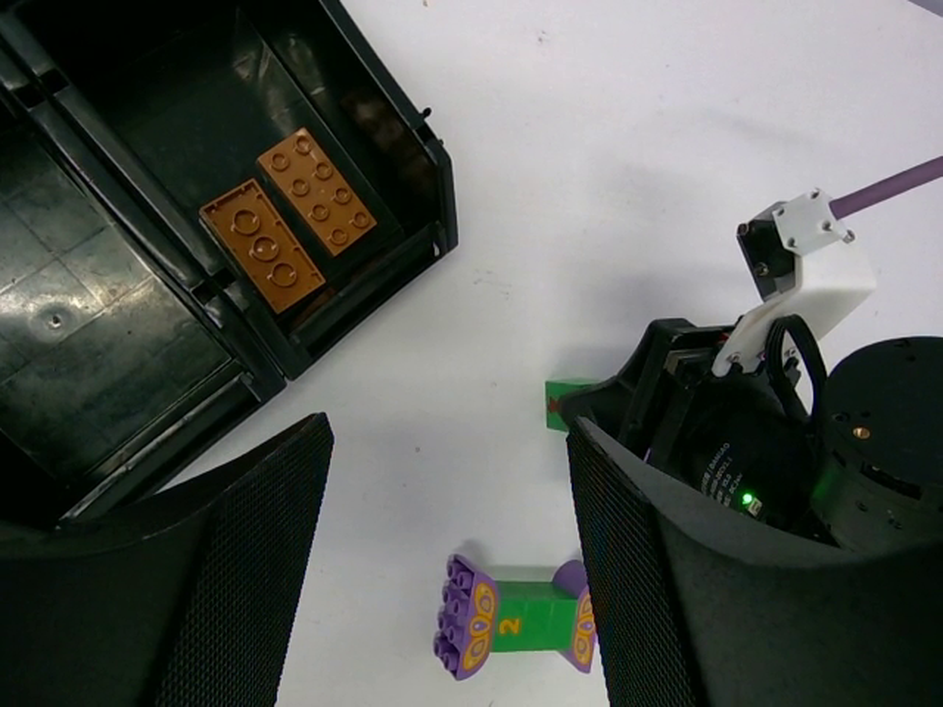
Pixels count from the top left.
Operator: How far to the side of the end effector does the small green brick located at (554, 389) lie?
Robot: Right 2.4 inches.
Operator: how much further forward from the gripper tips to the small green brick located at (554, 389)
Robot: 5.8 inches.
